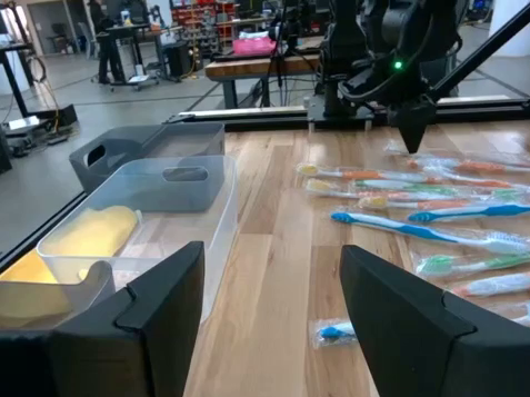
The blue toothbrush at <502, 244>: nearer than 60 cm to the end effector's fingertips? Reply YES or NO.

YES

